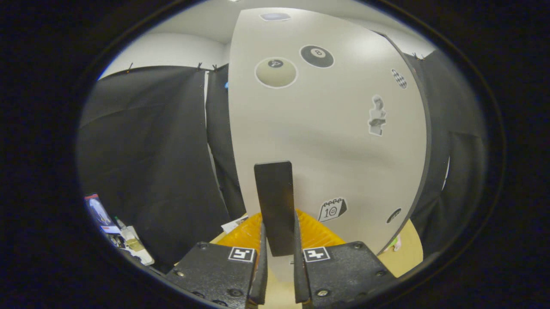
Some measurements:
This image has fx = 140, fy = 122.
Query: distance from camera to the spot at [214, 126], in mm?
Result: Close to 1006 mm.
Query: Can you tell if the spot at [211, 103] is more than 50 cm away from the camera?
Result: Yes
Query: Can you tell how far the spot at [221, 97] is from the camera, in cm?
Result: Depth: 95.7 cm.
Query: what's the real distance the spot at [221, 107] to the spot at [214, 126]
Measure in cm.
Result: It's about 18.9 cm.
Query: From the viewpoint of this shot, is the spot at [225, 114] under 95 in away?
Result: Yes
